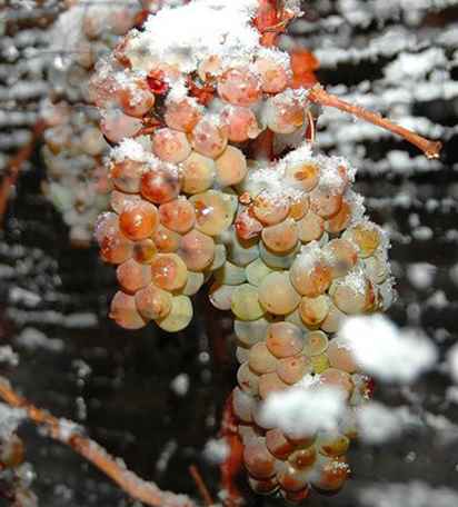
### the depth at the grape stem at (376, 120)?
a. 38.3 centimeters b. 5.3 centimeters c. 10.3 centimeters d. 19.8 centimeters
a.

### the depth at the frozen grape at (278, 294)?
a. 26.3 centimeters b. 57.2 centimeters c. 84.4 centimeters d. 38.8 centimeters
d.

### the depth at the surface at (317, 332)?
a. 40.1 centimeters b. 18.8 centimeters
a.

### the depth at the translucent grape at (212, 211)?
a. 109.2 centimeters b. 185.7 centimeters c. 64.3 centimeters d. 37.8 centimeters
d.

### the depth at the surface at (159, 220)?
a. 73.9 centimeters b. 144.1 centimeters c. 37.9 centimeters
c.

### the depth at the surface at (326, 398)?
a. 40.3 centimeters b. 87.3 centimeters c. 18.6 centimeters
a.

